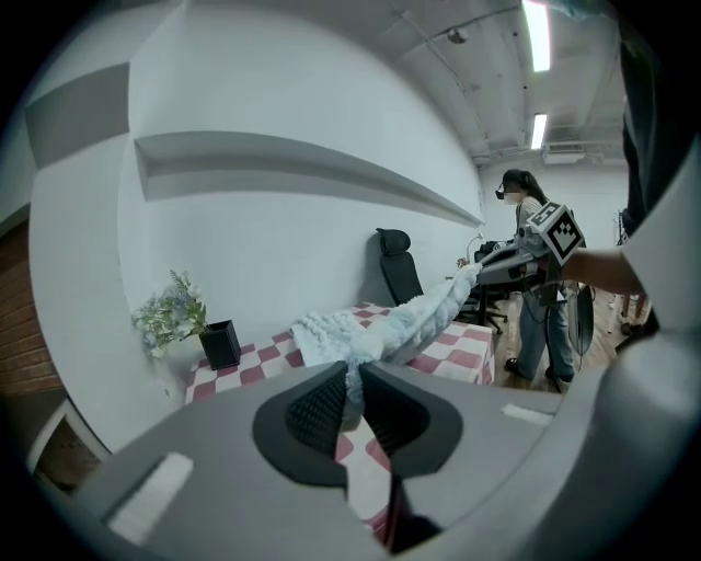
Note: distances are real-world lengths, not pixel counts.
Operator: The spot at x=349, y=299 from the spot at x=391, y=239, distance? No need to be exact. Spell it out.
Robot: four hundred eighteen millimetres
Operator: Could you estimate how far the spot at x=391, y=239 is from the camera? No need to be exact. Spell it out.
Robot: nine hundred twenty millimetres
Operator: hey which is further back, the spot at x=420, y=215 or the spot at x=251, y=253
Robot: the spot at x=420, y=215
Operator: Next: the spot at x=365, y=254 or the spot at x=229, y=174, which is closer to the camera?
Robot: the spot at x=229, y=174
Operator: How far is the spot at x=280, y=260 from me, looking through this camera? No need to be exact. Spell it out.
Robot: six hundred fifty-three millimetres
Operator: The spot at x=349, y=299 — depth? No need to be exact. Spell it out.
Robot: eight hundred ninety-eight millimetres
